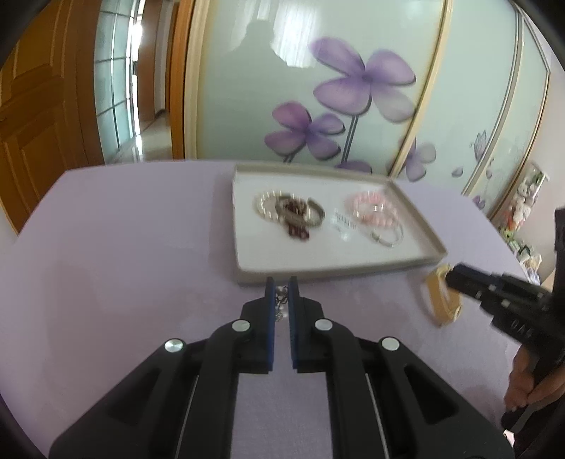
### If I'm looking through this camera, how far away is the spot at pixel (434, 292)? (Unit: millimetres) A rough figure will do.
Depth: 212 mm.

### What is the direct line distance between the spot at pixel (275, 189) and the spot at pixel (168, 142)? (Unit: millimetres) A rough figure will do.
About 2414 mm, straight-line.

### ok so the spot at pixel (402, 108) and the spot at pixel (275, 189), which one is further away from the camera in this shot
That's the spot at pixel (402, 108).

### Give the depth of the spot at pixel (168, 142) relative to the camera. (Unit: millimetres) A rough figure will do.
Estimated at 2110 mm.

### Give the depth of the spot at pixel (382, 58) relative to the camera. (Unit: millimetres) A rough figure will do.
It's roughly 493 mm from the lens.

